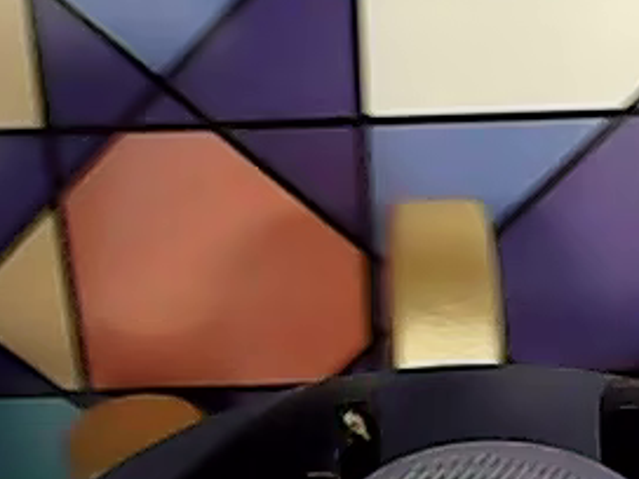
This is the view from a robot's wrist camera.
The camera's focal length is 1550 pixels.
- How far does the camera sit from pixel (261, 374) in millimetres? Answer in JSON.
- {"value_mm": 342}
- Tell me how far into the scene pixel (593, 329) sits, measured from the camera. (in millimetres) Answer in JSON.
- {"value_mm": 334}
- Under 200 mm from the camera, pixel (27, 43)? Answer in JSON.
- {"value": false}
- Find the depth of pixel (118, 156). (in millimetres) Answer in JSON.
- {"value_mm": 320}
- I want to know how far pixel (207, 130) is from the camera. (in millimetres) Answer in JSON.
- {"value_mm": 316}
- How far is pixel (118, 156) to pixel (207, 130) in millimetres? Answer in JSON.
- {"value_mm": 19}
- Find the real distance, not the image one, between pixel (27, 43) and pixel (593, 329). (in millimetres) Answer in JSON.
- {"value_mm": 134}
